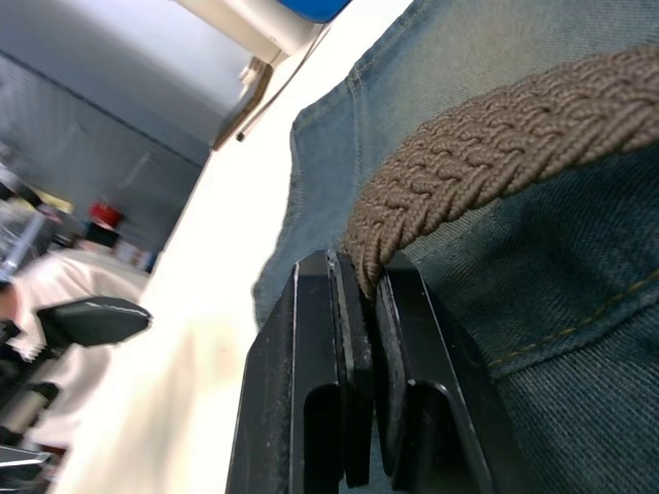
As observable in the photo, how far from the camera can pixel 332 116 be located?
0.32 metres

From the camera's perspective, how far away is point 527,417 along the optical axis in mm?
84

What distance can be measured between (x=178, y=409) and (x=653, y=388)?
0.34 metres

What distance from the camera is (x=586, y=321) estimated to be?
0.08 meters

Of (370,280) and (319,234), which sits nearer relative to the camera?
(370,280)

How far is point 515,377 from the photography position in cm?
8.9

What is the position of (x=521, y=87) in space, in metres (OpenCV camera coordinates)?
(0.037, -0.029, 0.075)

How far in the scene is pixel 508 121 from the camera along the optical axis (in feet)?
0.23

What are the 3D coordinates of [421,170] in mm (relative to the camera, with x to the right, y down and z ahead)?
(17, -14, 75)

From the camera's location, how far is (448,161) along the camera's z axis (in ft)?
0.23

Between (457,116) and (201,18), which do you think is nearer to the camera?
(457,116)

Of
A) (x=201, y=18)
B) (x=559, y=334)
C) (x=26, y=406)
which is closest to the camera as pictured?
(x=559, y=334)

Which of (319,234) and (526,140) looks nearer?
(526,140)

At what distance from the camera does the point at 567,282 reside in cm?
8.8

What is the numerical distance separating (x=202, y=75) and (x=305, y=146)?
70.9cm

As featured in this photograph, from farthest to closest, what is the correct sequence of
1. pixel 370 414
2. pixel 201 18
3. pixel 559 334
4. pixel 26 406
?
pixel 201 18 > pixel 26 406 > pixel 559 334 > pixel 370 414

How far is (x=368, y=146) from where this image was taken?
24.9 centimetres

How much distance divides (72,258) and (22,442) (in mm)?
857

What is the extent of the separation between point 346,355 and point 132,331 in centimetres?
19.1

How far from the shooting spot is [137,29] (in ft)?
2.82

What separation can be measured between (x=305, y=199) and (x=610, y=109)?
23.9 cm

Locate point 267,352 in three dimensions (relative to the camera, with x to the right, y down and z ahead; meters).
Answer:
(-0.010, 0.017, 0.063)

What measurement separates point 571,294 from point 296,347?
0.06m
